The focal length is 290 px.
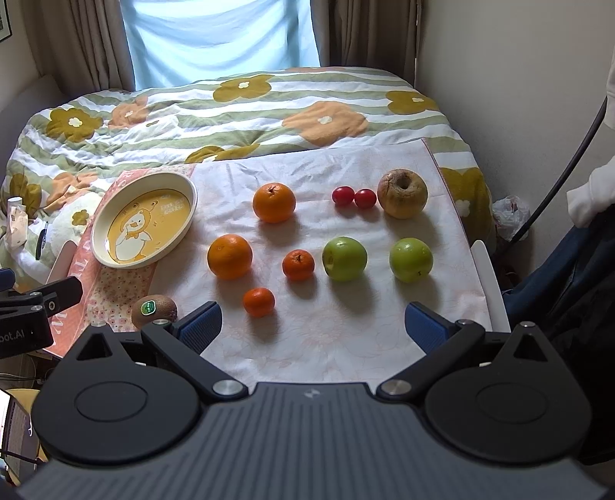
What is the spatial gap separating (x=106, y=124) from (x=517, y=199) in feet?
5.667

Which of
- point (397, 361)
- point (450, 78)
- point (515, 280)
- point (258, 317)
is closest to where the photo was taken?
point (397, 361)

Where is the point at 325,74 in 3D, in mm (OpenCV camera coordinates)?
(66, -740, 1153)

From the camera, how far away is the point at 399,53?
126.9 centimetres

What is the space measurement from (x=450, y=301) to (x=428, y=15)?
1388mm

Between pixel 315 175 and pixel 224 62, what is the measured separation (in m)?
1.378

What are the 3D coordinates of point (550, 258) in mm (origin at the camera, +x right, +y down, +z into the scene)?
(409, 36, 360)

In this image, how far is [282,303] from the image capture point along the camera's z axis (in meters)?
0.333

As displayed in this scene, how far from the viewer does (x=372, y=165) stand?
485 millimetres

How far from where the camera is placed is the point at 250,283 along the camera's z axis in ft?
1.149

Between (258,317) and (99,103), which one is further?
(99,103)

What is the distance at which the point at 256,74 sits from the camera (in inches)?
46.35

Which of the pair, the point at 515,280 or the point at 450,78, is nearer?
the point at 515,280

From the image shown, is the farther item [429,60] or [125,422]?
[429,60]

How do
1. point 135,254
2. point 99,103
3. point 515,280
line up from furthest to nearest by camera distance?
point 99,103, point 515,280, point 135,254

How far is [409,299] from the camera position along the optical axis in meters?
0.329

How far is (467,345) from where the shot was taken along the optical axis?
7.2 centimetres

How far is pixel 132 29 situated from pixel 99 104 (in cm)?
49.8

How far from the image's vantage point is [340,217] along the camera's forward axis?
413 mm

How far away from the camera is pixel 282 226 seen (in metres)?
0.405

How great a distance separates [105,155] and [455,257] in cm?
122.6

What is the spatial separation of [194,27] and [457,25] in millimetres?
1341

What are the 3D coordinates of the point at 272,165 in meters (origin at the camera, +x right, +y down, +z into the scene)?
(-0.067, -0.126, 0.489)
